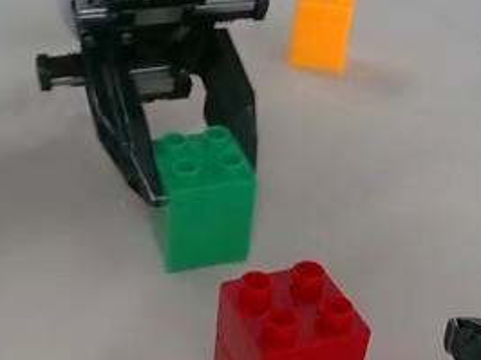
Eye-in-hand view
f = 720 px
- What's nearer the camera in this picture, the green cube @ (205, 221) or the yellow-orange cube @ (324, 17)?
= green cube
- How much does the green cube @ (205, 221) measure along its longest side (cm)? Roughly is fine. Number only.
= 5
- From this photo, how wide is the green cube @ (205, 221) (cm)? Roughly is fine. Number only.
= 3
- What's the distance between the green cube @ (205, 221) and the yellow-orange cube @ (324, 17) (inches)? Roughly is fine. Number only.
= 8
